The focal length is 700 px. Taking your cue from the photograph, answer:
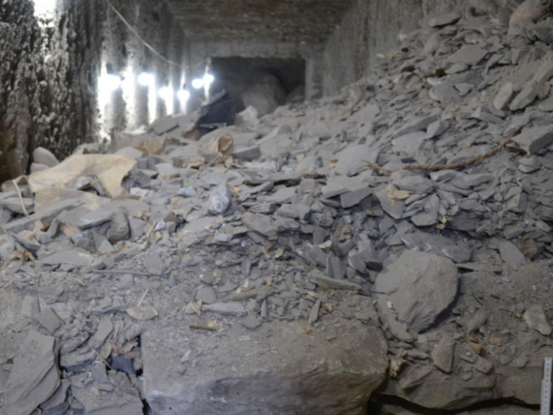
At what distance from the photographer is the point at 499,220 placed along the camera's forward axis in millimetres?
3758

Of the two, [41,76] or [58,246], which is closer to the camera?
[58,246]

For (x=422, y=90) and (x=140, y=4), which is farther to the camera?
(x=140, y=4)

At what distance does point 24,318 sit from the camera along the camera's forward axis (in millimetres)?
3355

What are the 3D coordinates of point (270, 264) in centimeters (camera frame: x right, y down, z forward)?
(-3, 29, 363)

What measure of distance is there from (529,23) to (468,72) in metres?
0.52

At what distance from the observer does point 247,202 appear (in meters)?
4.00

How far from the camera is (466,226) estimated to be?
3775mm

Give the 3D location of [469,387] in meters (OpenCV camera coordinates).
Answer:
(0.89, 0.83, 3.27)

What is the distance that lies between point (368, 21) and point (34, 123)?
5.32 metres

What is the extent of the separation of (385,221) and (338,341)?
33.2 inches

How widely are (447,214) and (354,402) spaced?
1.14 meters

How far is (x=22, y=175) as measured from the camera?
17.5ft

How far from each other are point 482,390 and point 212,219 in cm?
166

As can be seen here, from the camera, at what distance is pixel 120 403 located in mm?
3164

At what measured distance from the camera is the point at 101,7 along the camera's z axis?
7850 millimetres

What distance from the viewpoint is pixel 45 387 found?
3124 mm

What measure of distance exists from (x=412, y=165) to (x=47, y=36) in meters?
3.74

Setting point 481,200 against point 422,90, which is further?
point 422,90

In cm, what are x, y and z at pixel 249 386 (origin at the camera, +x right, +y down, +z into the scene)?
(-12, 80, 312)

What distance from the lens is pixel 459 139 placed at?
4.20 meters

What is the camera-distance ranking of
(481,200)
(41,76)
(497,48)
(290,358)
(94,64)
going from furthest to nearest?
(94,64)
(41,76)
(497,48)
(481,200)
(290,358)

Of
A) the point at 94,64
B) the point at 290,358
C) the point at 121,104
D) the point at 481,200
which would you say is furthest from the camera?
the point at 121,104
